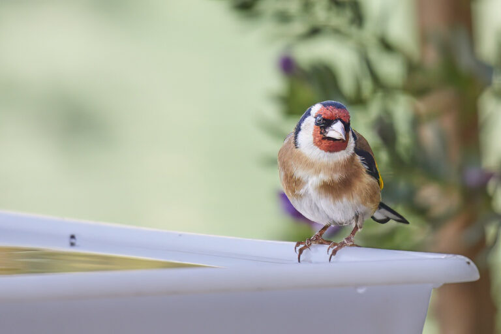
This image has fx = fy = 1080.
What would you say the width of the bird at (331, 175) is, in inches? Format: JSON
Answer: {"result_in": 1.9}
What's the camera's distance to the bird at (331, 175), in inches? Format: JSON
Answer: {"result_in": 21.3}
